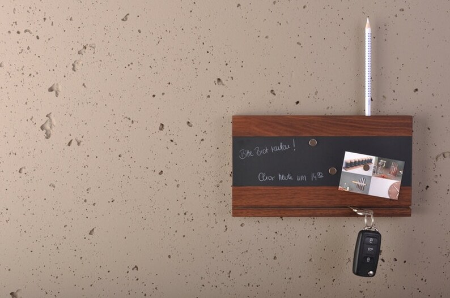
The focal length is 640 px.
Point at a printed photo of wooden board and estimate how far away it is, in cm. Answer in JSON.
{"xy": [372, 175], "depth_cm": 93.6}
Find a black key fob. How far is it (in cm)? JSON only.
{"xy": [366, 253], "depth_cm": 92.0}
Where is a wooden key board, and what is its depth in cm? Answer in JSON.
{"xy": [314, 163], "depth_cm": 94.1}
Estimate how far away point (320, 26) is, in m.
0.95
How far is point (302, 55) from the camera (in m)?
0.95
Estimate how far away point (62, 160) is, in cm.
95.3
